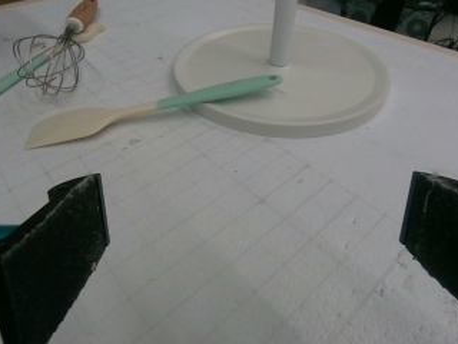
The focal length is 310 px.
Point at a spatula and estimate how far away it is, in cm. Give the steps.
Location: (153, 108)
Opposite edges: (29, 134), (280, 78)
Size in pixels = √((280 − 29)² + (134 − 78)²) = 257 px
True size ≈ 20.7 cm
Distance from the camera = focal length × true size / size in pixels = 310 × 20.7 / 257 = 25.0 cm
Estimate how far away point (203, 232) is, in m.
0.180
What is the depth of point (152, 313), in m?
0.149
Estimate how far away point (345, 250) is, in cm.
17.1
